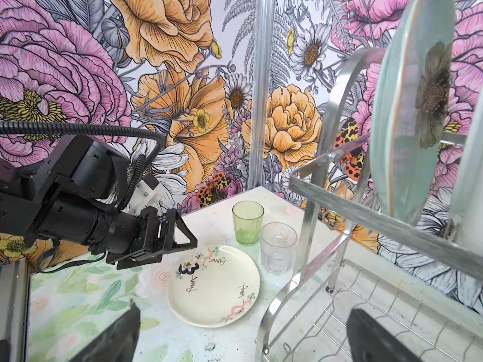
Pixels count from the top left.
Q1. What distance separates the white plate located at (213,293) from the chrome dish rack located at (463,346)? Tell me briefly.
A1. About 0.473 m, straight-line.

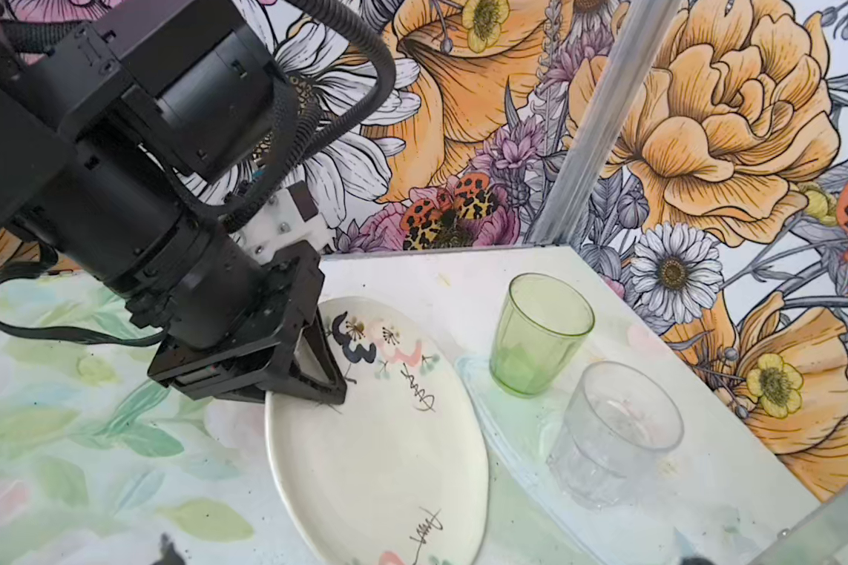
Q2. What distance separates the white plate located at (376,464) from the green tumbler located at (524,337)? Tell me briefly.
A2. About 0.169 m, straight-line.

